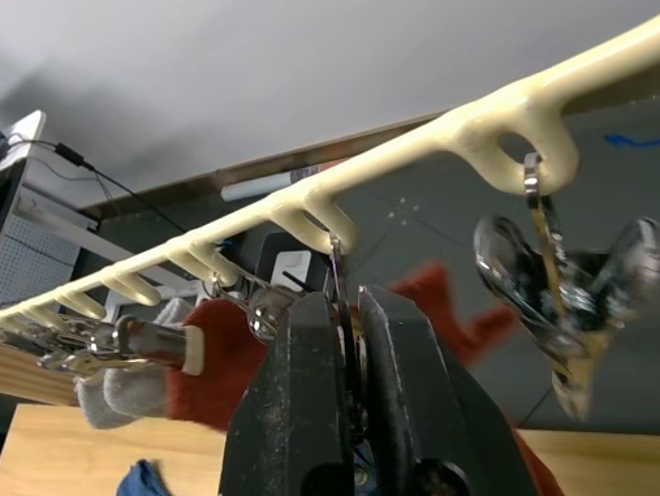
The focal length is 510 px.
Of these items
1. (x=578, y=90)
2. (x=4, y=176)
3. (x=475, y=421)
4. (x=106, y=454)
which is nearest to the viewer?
(x=475, y=421)

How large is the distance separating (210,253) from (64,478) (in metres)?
0.511

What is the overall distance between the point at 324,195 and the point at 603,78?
57mm

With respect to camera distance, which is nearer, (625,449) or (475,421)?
(475,421)

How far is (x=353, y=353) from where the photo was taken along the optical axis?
8.5cm

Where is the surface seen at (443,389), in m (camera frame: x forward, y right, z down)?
(0.069, 0.015, 0.019)

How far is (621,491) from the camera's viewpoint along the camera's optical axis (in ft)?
0.889

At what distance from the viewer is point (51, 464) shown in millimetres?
534

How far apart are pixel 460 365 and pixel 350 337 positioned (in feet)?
0.065

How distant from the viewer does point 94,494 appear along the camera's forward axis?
480 mm

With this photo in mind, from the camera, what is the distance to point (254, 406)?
0.068 meters

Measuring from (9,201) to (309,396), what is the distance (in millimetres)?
1112

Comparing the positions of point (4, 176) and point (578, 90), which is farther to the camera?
point (4, 176)

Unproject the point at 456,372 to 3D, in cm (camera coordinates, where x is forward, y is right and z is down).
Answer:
(7.2, 1.8, 1.8)

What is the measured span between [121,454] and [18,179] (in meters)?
0.746

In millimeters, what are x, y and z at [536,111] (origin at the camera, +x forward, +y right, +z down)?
(90, 36, -24)

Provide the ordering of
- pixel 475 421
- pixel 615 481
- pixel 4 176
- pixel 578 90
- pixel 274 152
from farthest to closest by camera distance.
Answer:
pixel 274 152
pixel 4 176
pixel 615 481
pixel 578 90
pixel 475 421

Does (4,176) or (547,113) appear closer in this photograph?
(547,113)

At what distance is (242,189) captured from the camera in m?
1.432

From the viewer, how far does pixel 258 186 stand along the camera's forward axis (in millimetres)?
1397

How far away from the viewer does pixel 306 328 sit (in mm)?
78

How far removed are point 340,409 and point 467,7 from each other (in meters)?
0.955

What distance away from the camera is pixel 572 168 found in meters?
0.099
